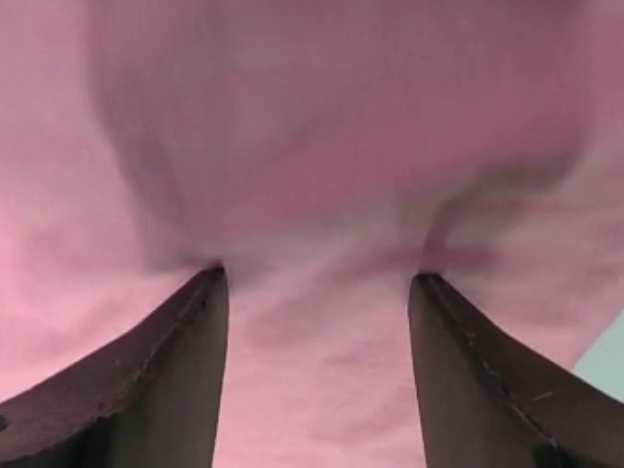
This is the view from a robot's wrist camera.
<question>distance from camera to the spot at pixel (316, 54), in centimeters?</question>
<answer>roughly 11.3cm</answer>
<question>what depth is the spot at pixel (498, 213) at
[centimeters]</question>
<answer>roughly 13.1cm</answer>
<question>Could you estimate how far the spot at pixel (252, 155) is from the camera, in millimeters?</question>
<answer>roughly 129mm</answer>
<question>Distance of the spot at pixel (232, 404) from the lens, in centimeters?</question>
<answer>roughly 19.8cm</answer>
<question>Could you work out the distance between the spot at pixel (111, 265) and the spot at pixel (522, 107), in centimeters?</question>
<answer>roughly 9.2cm</answer>
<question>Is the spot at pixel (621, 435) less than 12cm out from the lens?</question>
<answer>yes</answer>
